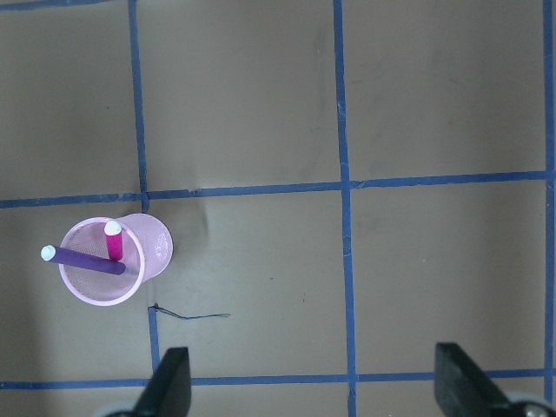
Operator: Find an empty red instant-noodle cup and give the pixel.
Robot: empty red instant-noodle cup not found
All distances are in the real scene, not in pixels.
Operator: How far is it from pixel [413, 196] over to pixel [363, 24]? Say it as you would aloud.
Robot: twenty-one centimetres
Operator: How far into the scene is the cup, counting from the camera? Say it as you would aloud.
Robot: forty-six centimetres
